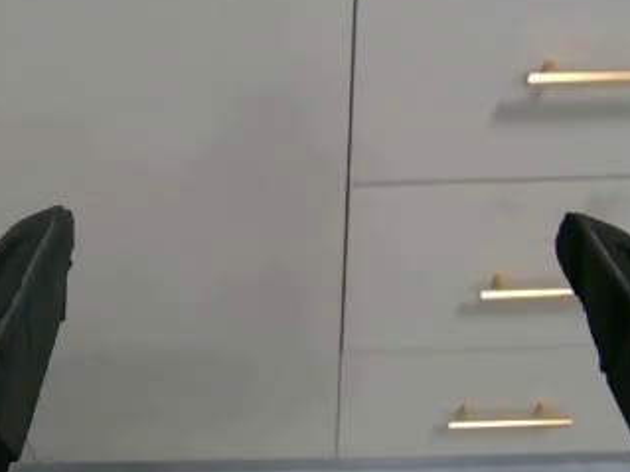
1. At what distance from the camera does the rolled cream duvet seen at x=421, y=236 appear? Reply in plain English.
I don't see a rolled cream duvet.
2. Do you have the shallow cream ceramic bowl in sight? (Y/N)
N
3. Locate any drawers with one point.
x=472, y=10
